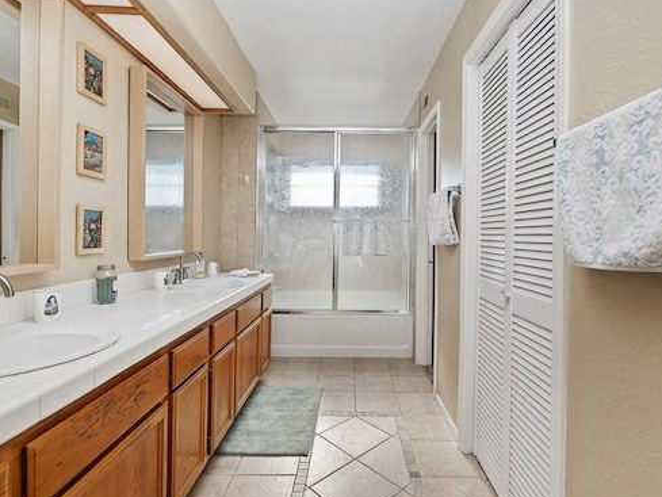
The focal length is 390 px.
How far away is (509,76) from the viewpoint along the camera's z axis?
1.60 m

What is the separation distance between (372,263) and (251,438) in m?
2.13

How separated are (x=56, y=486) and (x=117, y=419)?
0.23 metres

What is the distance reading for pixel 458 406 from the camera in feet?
7.13

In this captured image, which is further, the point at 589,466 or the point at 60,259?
the point at 60,259

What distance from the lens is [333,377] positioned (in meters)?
3.35

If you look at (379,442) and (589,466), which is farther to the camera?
(379,442)

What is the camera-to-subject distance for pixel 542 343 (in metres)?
1.33

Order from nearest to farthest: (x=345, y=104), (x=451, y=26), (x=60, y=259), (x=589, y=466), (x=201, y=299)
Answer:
(x=589, y=466)
(x=60, y=259)
(x=201, y=299)
(x=451, y=26)
(x=345, y=104)

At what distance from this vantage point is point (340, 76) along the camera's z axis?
3.12m

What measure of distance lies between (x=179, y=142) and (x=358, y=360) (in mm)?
2494

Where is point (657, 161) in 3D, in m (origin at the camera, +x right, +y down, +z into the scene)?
(0.59, -0.16, 0.65)

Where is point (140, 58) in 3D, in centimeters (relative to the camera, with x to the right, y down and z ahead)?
(-105, -105, 220)

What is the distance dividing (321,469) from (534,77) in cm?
205

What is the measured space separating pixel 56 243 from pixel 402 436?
2024 millimetres

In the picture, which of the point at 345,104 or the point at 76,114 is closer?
the point at 76,114

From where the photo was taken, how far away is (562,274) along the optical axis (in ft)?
3.67

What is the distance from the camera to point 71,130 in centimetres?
170

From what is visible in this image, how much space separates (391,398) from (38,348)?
7.33 feet

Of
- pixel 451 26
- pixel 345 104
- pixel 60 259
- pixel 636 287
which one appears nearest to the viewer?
pixel 636 287

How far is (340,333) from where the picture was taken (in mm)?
3891

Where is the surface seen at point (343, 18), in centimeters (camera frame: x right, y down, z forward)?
(8, -140, 232)

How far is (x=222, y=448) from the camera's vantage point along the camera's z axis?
7.25 feet
